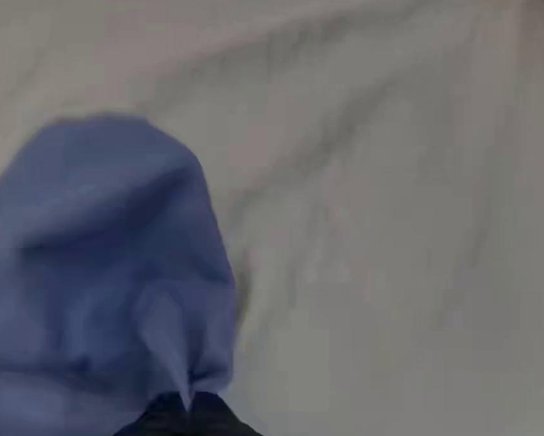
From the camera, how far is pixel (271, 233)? 134 millimeters
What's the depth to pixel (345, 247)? 140 millimeters
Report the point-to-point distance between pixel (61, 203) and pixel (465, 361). 172 millimeters
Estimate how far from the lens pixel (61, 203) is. 107 millimeters
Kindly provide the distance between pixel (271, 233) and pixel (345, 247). 30 millimeters
